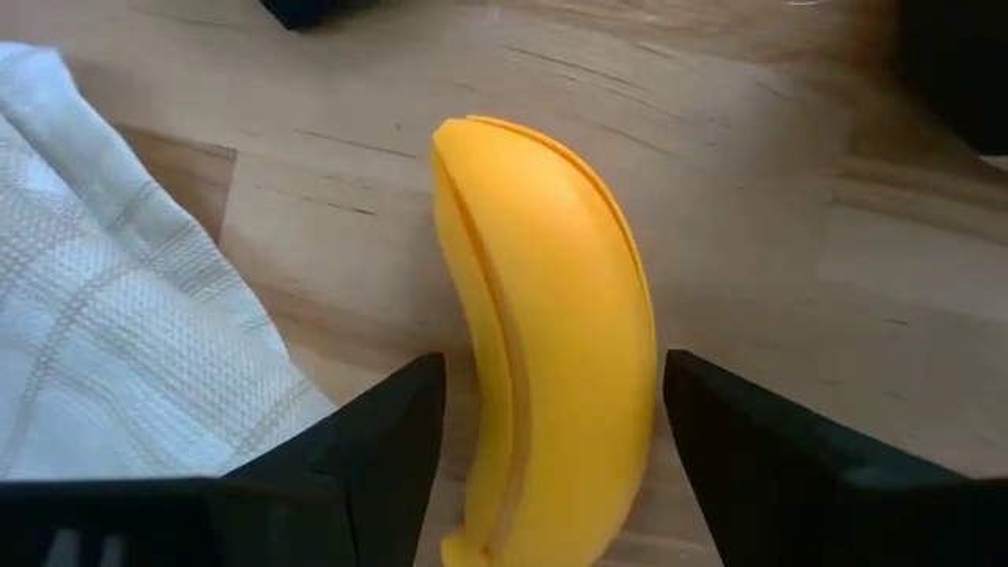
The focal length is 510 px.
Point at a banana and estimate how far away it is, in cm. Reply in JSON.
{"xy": [542, 340], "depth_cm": 9.8}
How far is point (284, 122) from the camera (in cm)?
12.0
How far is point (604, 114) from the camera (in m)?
0.115
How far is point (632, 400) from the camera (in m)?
0.103
